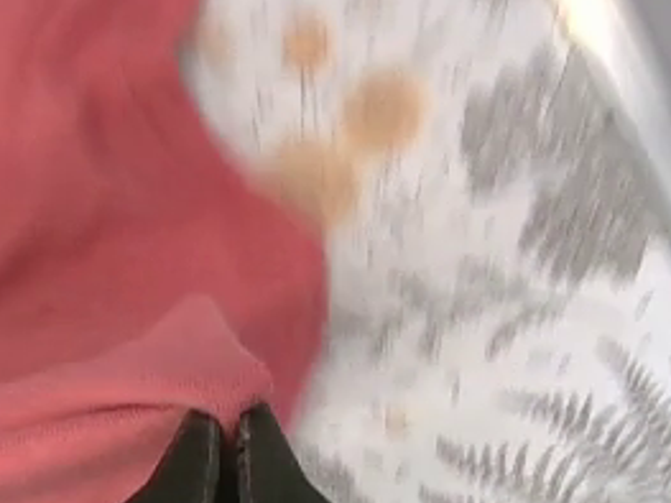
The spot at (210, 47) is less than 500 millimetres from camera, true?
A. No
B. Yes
B. Yes
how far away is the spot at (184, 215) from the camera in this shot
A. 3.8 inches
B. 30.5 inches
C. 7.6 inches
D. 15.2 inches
D. 15.2 inches
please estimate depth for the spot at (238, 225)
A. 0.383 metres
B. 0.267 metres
A. 0.383 metres
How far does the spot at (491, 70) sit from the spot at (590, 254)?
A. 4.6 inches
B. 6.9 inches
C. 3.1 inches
C. 3.1 inches
